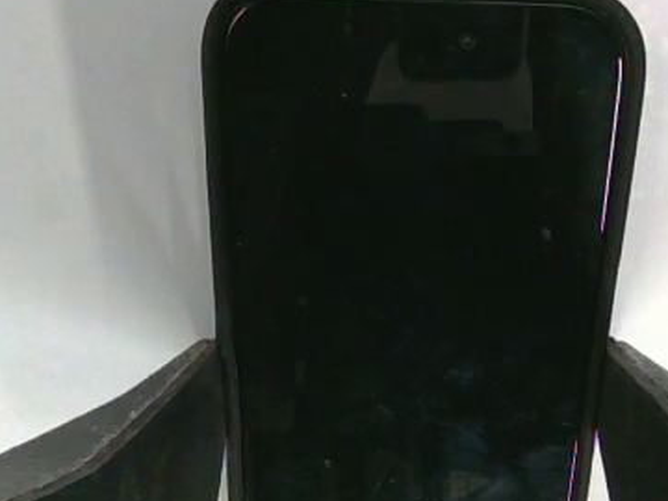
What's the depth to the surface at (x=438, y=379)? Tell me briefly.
It's 14.7 cm away.
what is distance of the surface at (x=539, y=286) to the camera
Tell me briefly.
13.9 cm, roughly.
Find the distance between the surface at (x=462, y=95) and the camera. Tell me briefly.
13.0 cm from the camera.
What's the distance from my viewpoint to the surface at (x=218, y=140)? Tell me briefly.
13.8 cm or so.
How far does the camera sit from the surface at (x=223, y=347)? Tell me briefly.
That's 15.1 cm.
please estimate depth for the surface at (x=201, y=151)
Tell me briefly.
It's 14.6 cm away.
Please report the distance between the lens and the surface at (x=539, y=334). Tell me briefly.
Close to 14.2 cm.
